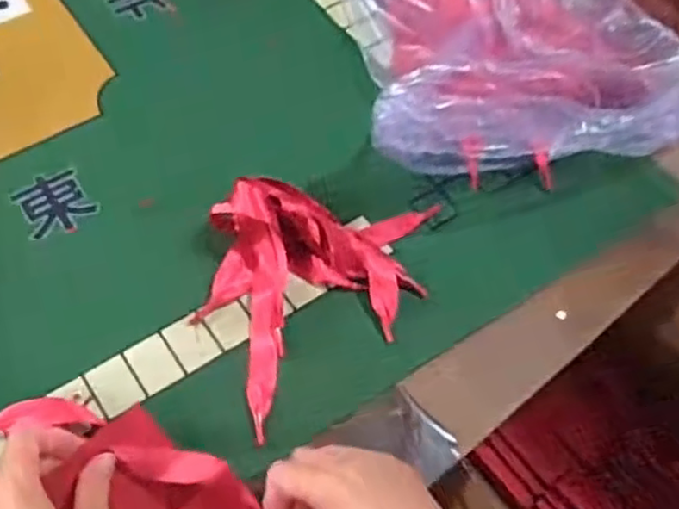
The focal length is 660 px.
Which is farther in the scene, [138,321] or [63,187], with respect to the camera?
[138,321]

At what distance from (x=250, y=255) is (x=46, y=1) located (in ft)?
1.131

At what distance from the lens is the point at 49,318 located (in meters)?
0.564

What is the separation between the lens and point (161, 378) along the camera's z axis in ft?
1.464

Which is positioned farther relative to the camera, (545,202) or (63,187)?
(545,202)

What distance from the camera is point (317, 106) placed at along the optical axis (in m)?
0.598

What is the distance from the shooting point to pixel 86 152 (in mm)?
582

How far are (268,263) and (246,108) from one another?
0.189m

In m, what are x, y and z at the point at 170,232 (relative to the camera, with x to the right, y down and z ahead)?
(-0.163, -0.020, 0.618)

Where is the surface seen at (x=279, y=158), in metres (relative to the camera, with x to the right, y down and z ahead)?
(-0.057, -0.087, 0.614)

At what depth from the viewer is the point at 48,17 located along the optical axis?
1.968ft

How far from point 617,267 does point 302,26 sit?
0.333 metres

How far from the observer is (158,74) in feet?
1.941

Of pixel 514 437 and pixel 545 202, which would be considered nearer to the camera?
pixel 545 202

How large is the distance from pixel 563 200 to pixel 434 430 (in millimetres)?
218

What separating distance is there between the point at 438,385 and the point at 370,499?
148 mm

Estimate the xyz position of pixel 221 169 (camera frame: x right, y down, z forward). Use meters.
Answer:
(-0.112, -0.079, 0.617)

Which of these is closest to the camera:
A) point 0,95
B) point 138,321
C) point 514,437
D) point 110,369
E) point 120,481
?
point 120,481

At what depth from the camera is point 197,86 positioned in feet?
1.965

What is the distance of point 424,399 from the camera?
1.566ft

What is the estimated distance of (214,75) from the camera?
59.9 cm

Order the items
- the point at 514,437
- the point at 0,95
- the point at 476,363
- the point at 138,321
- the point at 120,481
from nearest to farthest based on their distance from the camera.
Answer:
the point at 120,481 → the point at 476,363 → the point at 0,95 → the point at 138,321 → the point at 514,437

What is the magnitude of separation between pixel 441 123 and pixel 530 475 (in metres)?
0.415
